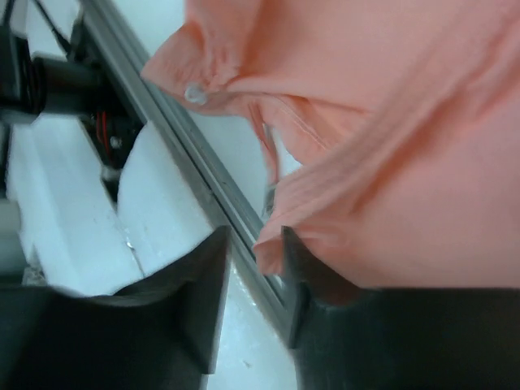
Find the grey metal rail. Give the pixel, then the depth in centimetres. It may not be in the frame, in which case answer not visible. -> (190, 166), 28 centimeters
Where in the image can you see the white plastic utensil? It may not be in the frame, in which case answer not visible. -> not visible
